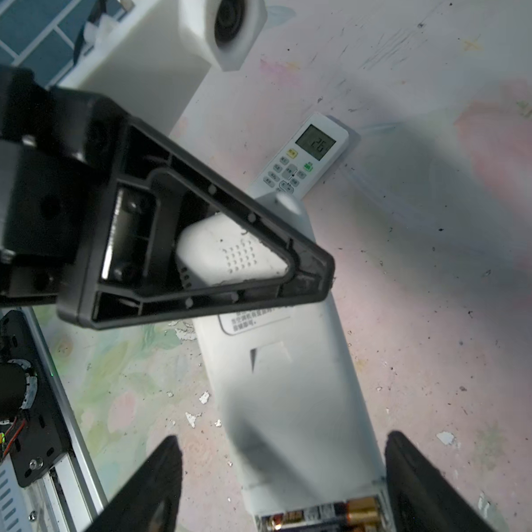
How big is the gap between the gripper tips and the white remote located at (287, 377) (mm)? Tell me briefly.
Looks like 21 mm.
